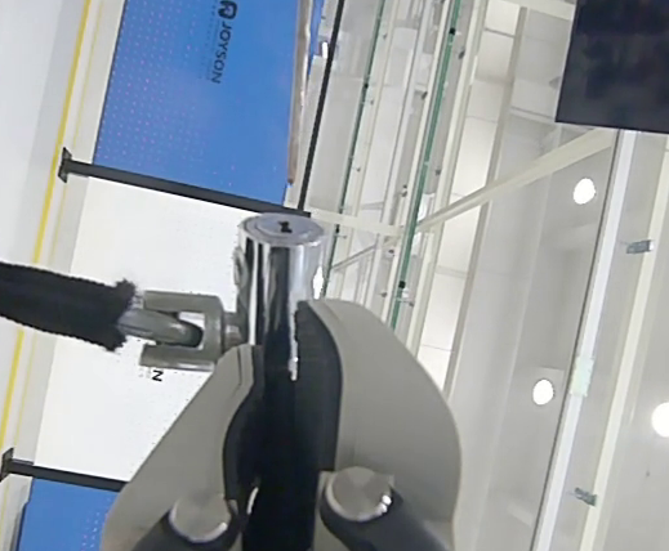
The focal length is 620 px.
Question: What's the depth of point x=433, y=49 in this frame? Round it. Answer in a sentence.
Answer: It's 520 cm away.

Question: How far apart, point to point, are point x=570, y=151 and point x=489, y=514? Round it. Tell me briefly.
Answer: 263 cm

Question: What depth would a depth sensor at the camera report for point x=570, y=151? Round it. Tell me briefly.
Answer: Around 413 cm.

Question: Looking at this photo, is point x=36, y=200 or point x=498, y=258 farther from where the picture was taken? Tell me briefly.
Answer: Point x=498, y=258.

